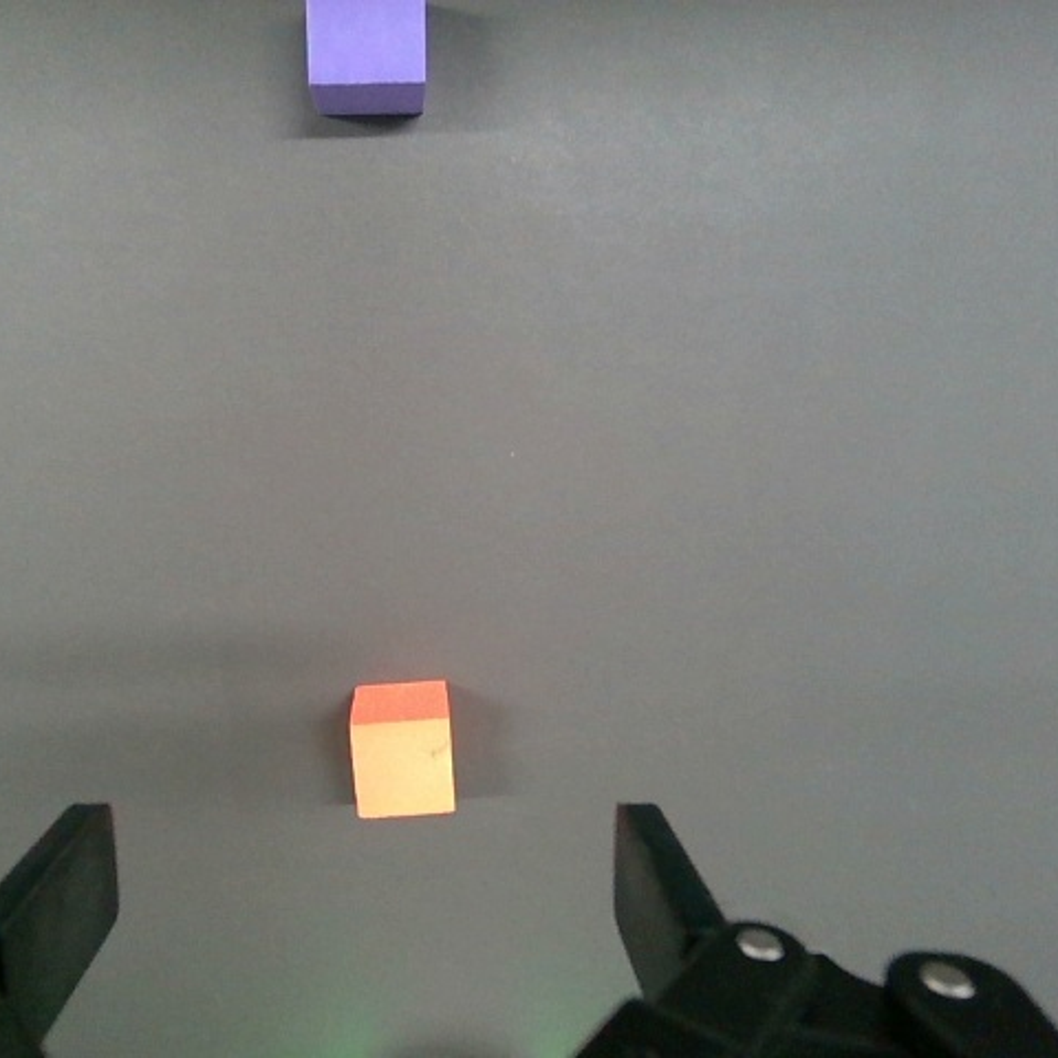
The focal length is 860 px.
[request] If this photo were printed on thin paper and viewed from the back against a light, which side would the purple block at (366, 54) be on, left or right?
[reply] right
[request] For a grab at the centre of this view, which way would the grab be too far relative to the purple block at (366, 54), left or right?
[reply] right
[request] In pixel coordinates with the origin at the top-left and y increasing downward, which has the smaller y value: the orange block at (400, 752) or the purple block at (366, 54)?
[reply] the purple block
